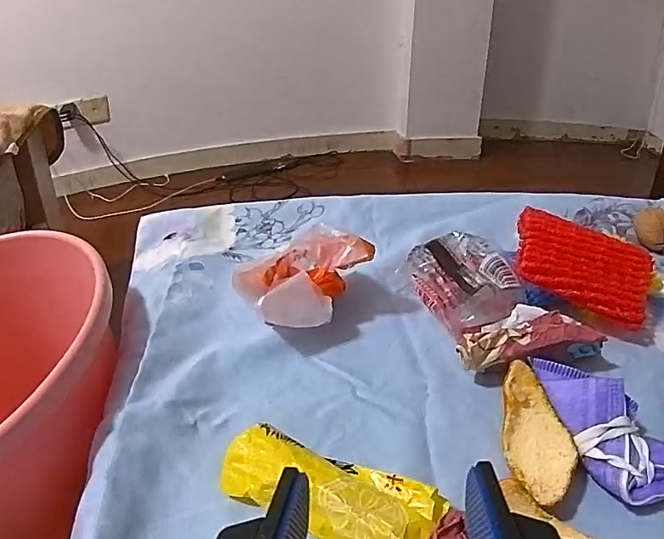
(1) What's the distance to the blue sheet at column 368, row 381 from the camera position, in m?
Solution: 0.264 m
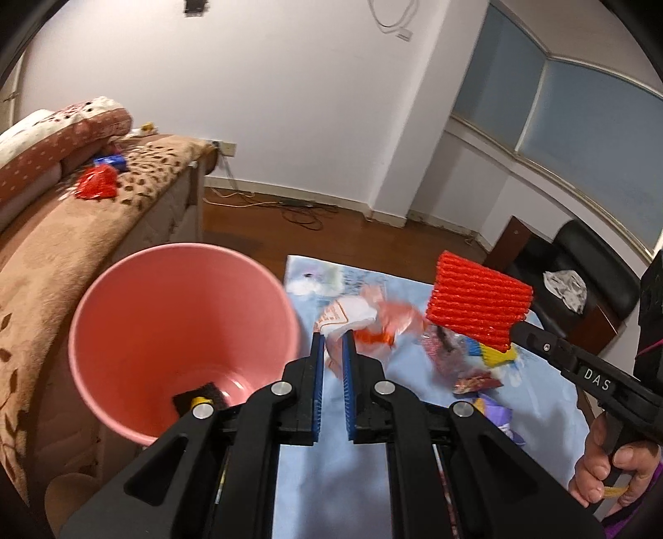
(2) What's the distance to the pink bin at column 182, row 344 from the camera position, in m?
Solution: 0.318 m
